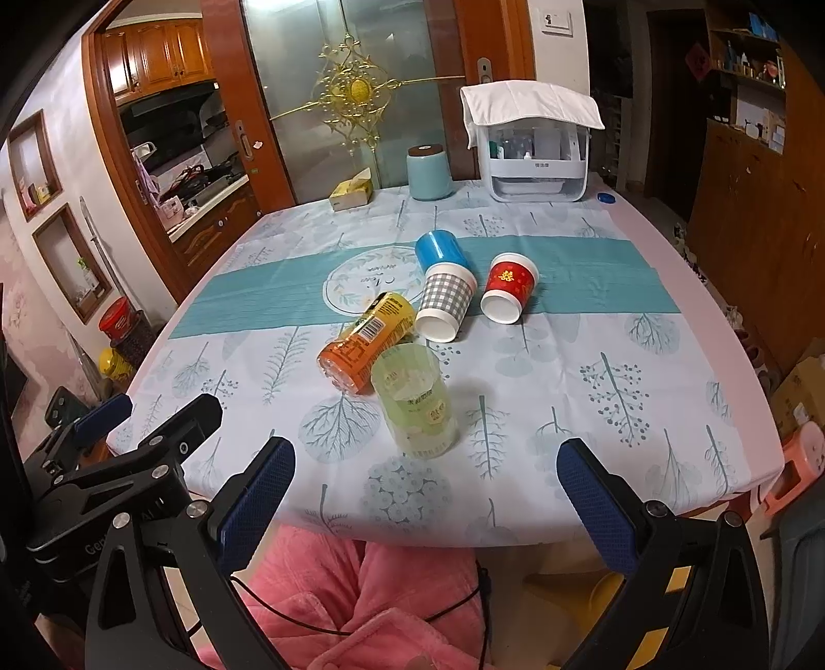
In image terms, the vertical direction the pale green bottle at (x=415, y=405) must move to reach the blue cup at (x=442, y=251) is up.
Compared with the orange bottle at (x=367, y=340), the pale green bottle at (x=415, y=405) is, in distance from the camera, closer.
The blue cup at (x=442, y=251) reaches the orange bottle at (x=367, y=340) after moving, by the camera's directions, 0.099m to the left, 0.152m down and 0.113m back.
Horizontally in the image, the red paper cup at (x=508, y=287) is, relative to the orange bottle at (x=367, y=340), to the right.
